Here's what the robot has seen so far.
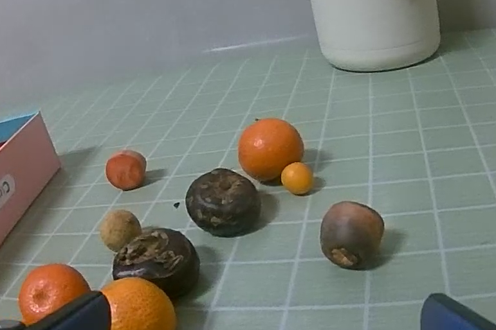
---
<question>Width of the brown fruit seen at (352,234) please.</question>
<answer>3.0 centimeters</answer>
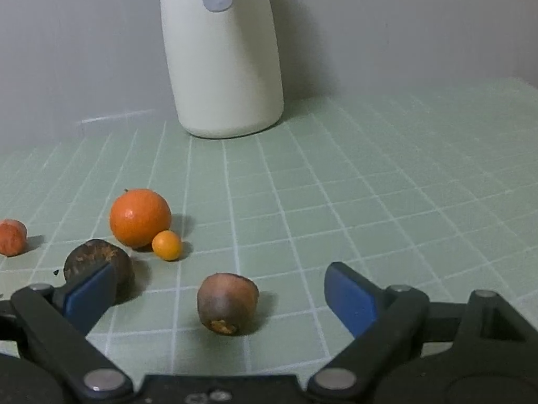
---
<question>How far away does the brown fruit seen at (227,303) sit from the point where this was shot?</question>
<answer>17.9 centimeters</answer>
